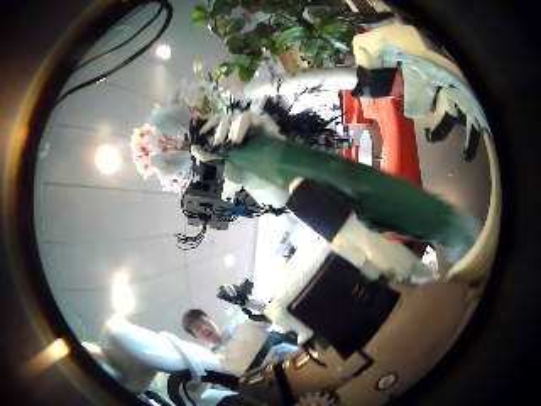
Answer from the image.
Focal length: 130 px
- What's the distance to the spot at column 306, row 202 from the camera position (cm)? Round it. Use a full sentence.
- In this image, the depth of the spot at column 306, row 202 is roughly 6 cm.
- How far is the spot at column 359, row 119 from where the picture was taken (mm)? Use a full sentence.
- From the lens, the spot at column 359, row 119 is about 2051 mm away.
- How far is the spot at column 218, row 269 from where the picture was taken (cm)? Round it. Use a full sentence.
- The spot at column 218, row 269 sits 249 cm from the camera.
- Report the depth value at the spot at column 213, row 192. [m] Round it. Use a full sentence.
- From the lens, the spot at column 213, row 192 is about 0.16 m away.
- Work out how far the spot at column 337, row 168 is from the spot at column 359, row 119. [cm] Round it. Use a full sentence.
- The spot at column 359, row 119 lies at a distance from the spot at column 337, row 168 of about 325 cm.
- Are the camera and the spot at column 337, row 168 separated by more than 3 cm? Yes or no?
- Yes.
